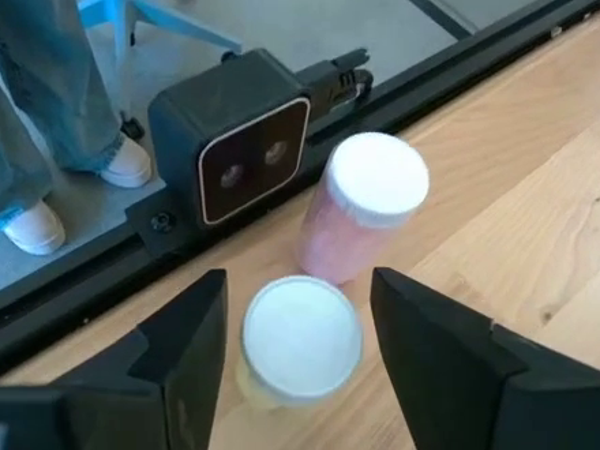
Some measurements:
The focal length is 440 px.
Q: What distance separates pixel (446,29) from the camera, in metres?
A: Around 1.557 metres
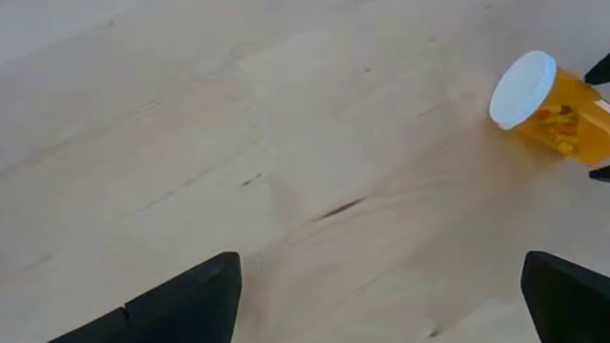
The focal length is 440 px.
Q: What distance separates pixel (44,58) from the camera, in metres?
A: Around 0.229 metres
